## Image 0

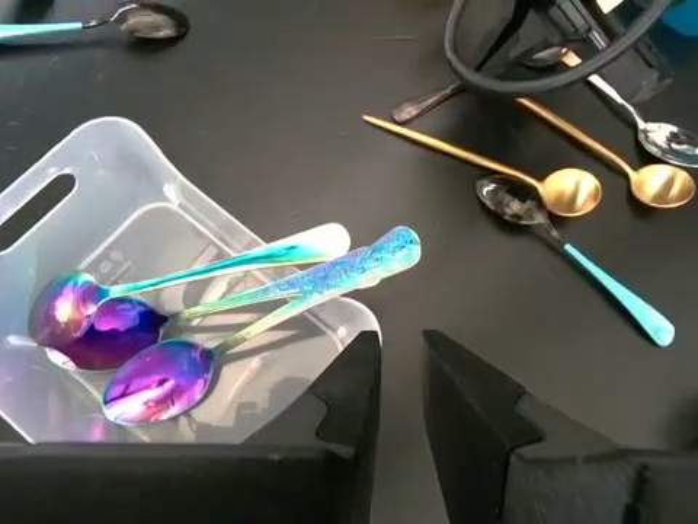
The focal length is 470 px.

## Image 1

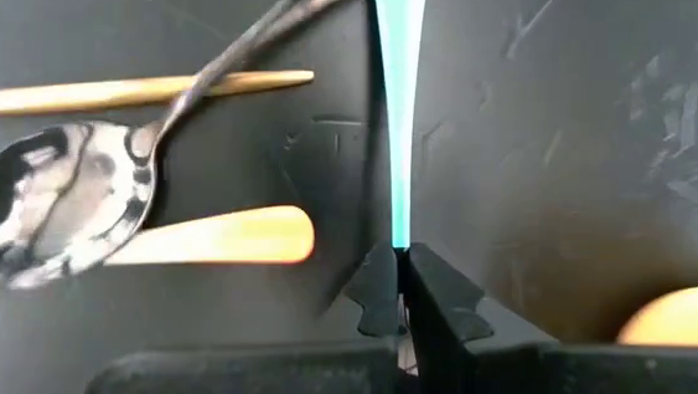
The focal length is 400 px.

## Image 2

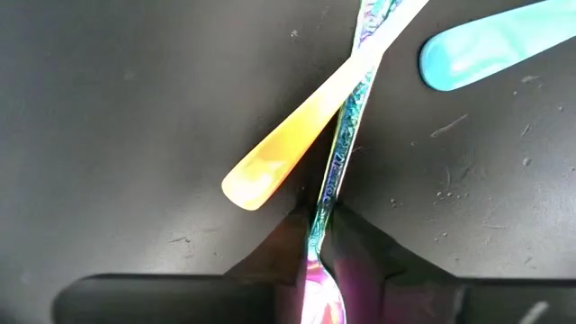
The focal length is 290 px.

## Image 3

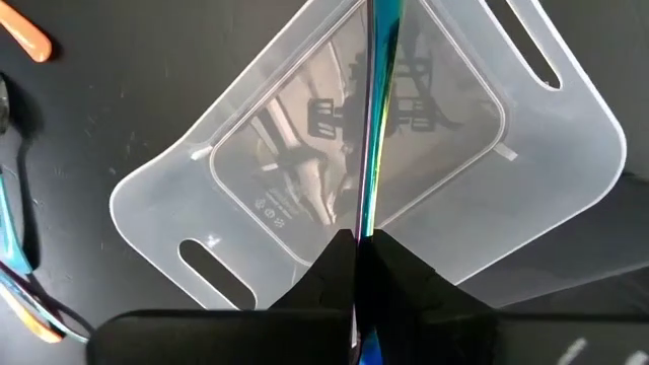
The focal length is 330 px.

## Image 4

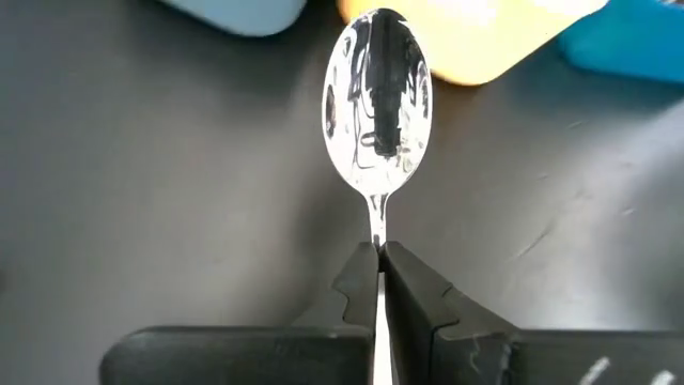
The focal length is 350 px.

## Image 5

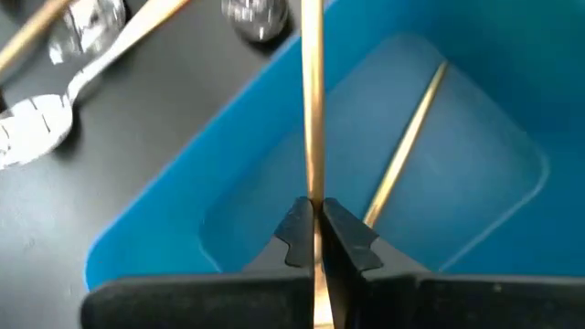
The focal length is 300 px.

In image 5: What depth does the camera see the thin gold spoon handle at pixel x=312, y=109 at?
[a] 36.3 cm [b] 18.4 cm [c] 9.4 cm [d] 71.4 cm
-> [c] 9.4 cm
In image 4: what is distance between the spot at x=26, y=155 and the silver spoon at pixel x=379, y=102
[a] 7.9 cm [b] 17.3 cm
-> [b] 17.3 cm
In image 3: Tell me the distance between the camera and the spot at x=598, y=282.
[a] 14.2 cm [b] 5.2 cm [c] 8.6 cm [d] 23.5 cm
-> [d] 23.5 cm
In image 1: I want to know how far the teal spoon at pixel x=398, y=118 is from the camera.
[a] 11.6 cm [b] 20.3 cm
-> [a] 11.6 cm
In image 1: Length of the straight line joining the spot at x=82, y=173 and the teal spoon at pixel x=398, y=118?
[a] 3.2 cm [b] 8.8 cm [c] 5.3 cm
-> [b] 8.8 cm
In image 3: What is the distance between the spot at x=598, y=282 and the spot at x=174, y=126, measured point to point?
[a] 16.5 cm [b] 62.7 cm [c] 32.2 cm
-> [c] 32.2 cm
